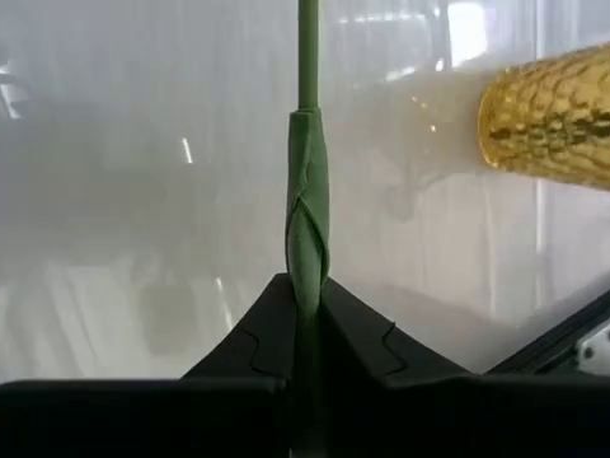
### Range to the leaf-wrapped stretch at <306, 256>, in millimeters?
89

### Which is further off, point <510, 350> or point <142, 313>?
point <510, 350>

### How far is point <413, 90> from me, looking through this camera, in millimeters?
223

### Estimate the true distance between the leaf-wrapped stretch at <306, 256> and point <231, 246>. (Unit: millimeters)
104

### What depth would a depth sensor at the camera report for point <187, 28>, in millimeters?
162

